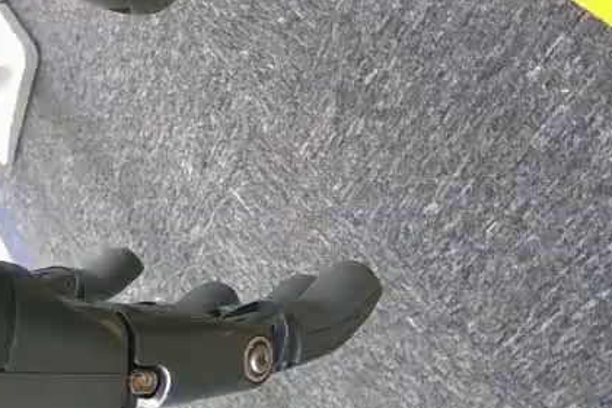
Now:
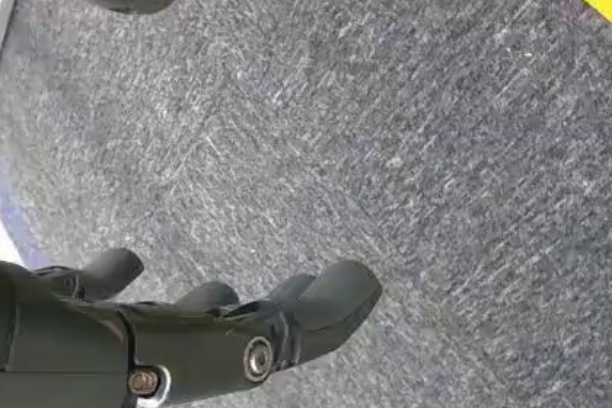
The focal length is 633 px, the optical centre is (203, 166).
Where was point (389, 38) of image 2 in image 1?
[417, 82]
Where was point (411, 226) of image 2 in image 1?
[454, 274]
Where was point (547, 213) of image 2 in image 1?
[600, 254]
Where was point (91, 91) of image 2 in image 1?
[115, 151]
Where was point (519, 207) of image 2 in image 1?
[569, 249]
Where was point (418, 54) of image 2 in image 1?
[449, 97]
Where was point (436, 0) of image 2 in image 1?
[463, 42]
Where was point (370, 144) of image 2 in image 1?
[405, 192]
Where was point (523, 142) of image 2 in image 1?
[568, 180]
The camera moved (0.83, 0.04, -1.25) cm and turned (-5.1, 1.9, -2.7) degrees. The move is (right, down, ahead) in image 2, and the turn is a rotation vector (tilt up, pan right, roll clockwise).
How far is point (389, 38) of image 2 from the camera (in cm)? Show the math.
Same point in image 1: (417, 82)
Lens distortion: small
With the camera's turn undone = (417, 82) rotated by (5.1, -1.9, 2.7) degrees = (402, 35)
Shift in x = 402 - 389 = 13 px
Pixels from centre = 402 - 203 = 199 px
Depth = (focal length × move right - pixels from centre × move ahead) / shift = (633 × 0.83 - 199 × (-1.25)) / 13 = (525.39 - (-248.75)) / 13 = 774.14 / 13 = 59.5 cm
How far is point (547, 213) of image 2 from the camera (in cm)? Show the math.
Same point in image 1: (600, 254)
Lens distortion: small
With the camera's turn undone = (600, 254) rotated by (5.1, -1.9, 2.7) degrees = (565, 213)
Shift in x = 565 - 547 = 18 px
Pixels from centre = 565 - 203 = 362 px
Depth = (focal length × move right - pixels from centre × move ahead) / shift = (633 × 0.83 - 362 × (-1.25)) / 18 = (525.39 - (-452.5)) / 18 = 977.89 / 18 = 54.3 cm
